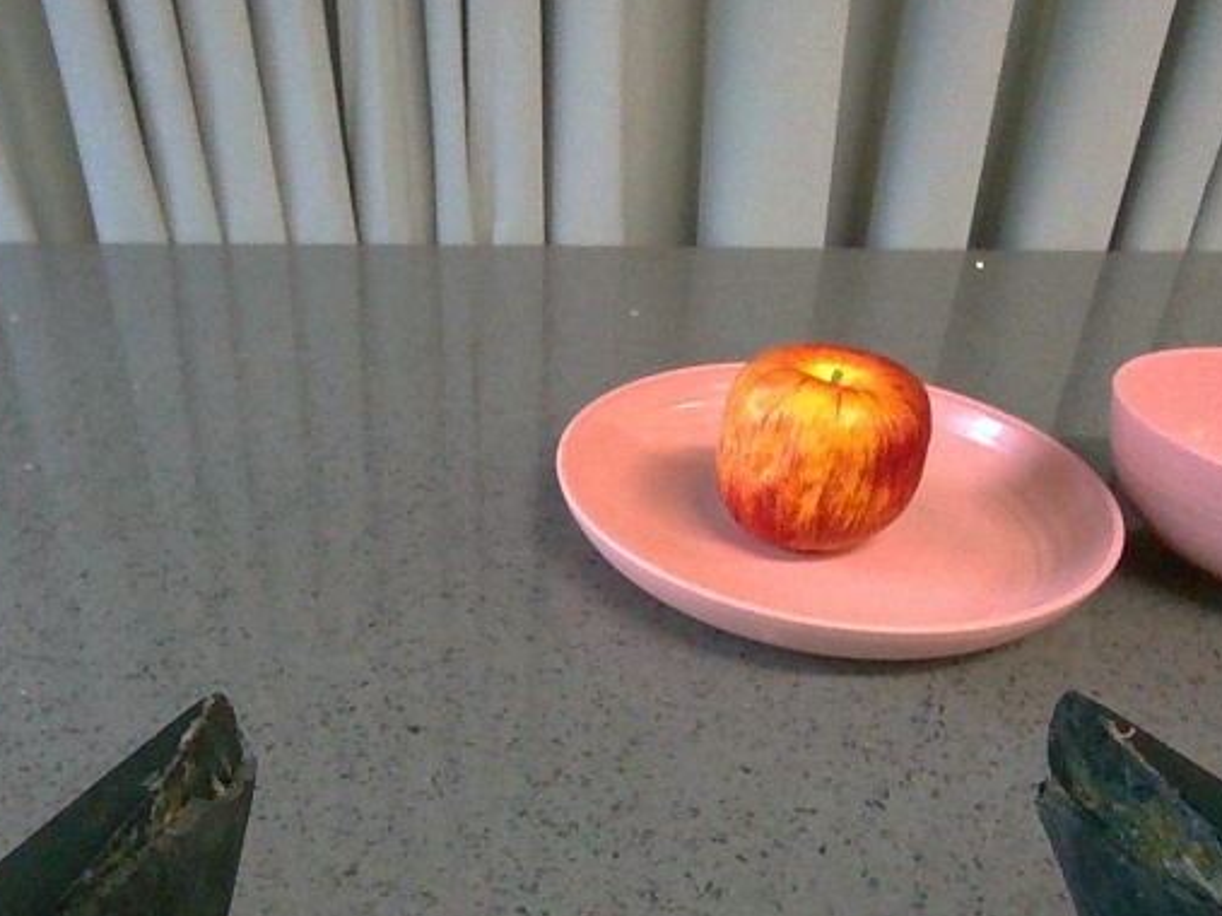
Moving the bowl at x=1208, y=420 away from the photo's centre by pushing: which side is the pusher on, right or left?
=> Left
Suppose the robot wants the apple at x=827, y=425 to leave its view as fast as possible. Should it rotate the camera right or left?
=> Left
